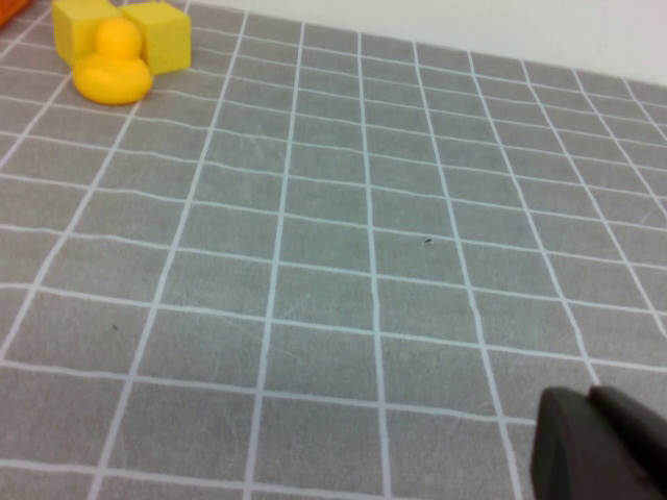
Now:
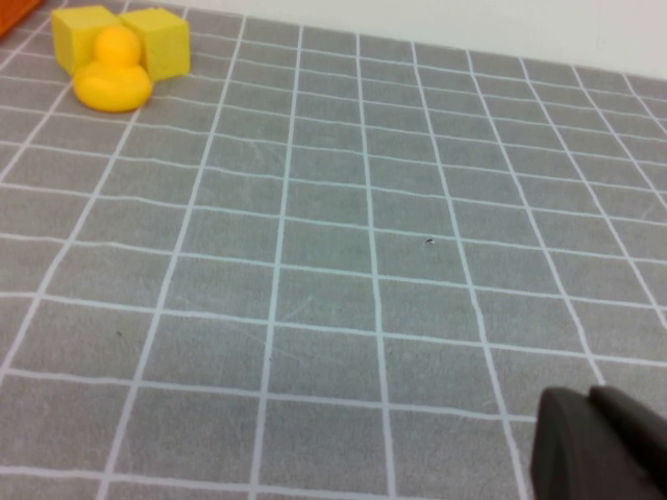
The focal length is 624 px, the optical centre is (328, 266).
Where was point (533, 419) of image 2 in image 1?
[530, 421]
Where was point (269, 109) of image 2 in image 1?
[269, 106]
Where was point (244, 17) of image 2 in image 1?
[246, 12]
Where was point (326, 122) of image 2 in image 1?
[327, 120]
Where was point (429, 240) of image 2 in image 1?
[428, 240]
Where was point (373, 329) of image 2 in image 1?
[371, 328]
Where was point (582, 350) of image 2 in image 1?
[579, 353]
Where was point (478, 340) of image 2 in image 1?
[476, 341]
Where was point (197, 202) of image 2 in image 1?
[196, 197]
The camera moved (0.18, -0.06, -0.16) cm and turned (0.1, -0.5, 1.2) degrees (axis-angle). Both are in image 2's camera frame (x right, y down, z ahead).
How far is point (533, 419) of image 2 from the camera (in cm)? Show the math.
In image 1: (530, 421)
Lens distortion: small
With the camera's turn undone = (530, 421) rotated by (-0.1, 0.5, -1.2) degrees = (539, 418)
Disparity in x = 539 − 533 = 6 px, too small to triangulate
Estimated depth ≈ 26.0 cm
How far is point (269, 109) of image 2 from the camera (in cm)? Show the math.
In image 1: (269, 106)
Lens distortion: small
With the camera's turn undone = (269, 106) rotated by (-0.1, 0.5, -1.2) degrees = (271, 109)
Disparity in x = 271 − 269 = 2 px, too small to triangulate
Estimated depth ≈ 44.2 cm
